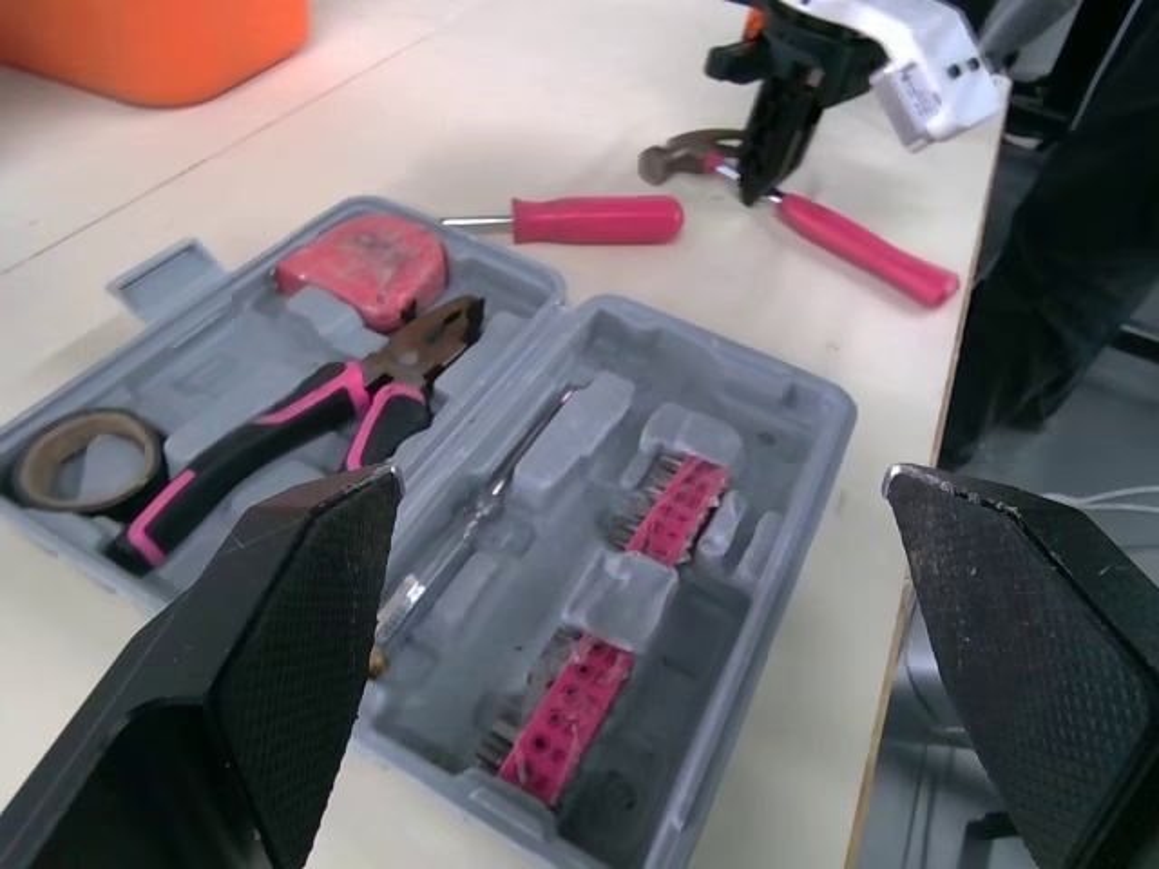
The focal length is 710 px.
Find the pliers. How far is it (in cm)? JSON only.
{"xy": [381, 388], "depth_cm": 26.4}
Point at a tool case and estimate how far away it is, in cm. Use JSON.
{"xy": [227, 344], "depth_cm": 27.2}
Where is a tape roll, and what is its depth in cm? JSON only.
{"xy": [58, 442], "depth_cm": 22.9}
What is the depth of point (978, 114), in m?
0.303
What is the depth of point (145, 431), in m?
0.236
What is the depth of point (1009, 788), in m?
0.073
